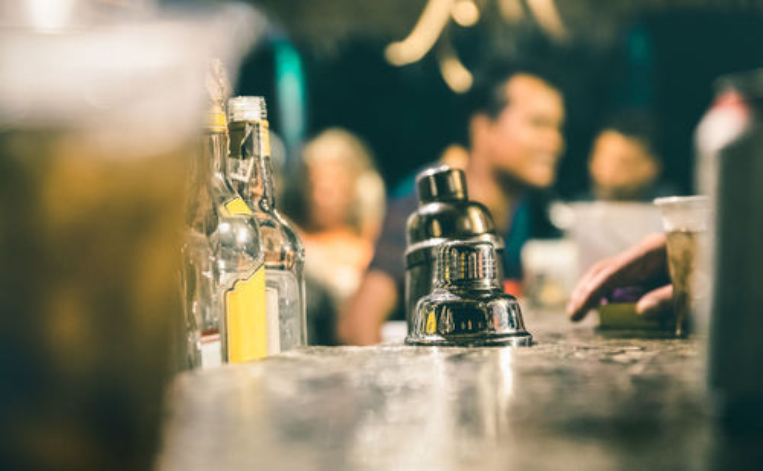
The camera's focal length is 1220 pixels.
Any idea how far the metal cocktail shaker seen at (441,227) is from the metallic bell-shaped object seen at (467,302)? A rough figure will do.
~15 centimetres
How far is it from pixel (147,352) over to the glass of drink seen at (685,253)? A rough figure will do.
~67 centimetres
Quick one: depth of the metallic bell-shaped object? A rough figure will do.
~108 centimetres
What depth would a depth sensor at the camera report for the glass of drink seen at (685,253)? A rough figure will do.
~119 centimetres
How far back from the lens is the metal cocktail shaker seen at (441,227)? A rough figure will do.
~122 centimetres
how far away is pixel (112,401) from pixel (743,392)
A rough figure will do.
~37 centimetres
